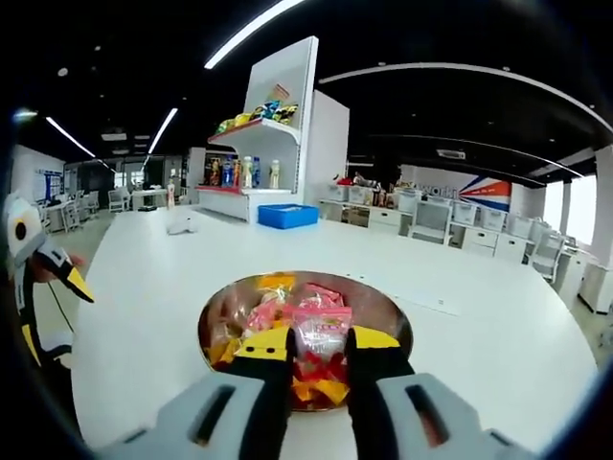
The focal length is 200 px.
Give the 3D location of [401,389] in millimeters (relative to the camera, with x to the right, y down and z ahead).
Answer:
(28, 51, 46)

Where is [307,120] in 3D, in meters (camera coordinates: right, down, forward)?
(-0.048, -0.691, 1.129)

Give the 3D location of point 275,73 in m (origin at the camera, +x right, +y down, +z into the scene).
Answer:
(-0.307, -1.203, 1.174)

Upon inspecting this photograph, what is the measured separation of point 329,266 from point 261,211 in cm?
56.6

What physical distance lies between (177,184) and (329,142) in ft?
19.826

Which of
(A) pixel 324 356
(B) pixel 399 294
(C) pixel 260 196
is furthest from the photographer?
(C) pixel 260 196

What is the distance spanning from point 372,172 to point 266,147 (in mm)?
6345

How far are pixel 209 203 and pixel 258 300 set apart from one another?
1.237m

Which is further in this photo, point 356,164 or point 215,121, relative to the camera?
point 356,164

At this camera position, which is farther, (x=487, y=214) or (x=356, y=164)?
(x=356, y=164)

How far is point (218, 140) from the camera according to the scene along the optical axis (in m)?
1.208

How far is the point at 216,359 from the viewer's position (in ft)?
0.423

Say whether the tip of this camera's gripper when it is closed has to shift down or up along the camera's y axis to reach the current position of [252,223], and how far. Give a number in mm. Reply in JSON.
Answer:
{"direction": "up", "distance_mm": 90}

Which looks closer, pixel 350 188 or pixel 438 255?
pixel 438 255

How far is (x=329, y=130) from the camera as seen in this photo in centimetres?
305.9

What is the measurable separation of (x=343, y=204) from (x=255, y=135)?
5.992 feet

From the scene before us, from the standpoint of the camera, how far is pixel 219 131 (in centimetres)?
120.3

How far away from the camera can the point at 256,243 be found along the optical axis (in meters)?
0.665

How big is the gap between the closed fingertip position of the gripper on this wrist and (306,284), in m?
0.141

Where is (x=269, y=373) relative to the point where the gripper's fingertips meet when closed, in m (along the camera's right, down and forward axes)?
(-0.028, -0.003, -0.069)

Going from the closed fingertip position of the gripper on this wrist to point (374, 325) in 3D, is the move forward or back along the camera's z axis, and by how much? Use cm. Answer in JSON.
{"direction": "forward", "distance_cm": 7.3}

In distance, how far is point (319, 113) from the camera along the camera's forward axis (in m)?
2.783

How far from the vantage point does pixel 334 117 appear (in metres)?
3.103

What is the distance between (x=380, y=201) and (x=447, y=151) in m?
4.606

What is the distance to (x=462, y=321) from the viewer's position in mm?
275

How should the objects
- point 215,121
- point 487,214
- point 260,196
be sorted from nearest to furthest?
point 260,196 → point 487,214 → point 215,121

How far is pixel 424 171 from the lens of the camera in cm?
709.4
